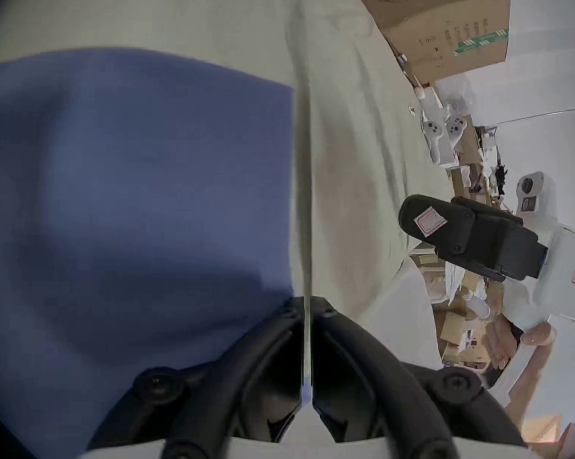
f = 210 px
> At what distance from the camera does pixel (x=250, y=171) appear? In cm, please.
11.2
> What's the depth to pixel (x=149, y=181)? In cm, please.
7.9
> Between pixel (x=159, y=177) and pixel (x=430, y=166), what's the distance? In cm, please.
56.5
> distance camera pixel (x=265, y=225)
In cm, please.
11.8
> distance from pixel (x=149, y=181) to pixel (x=346, y=331)? In cm, please.
10.3
> Tell me the distance from the camera to pixel (x=346, y=331). In cm, please.
7.5
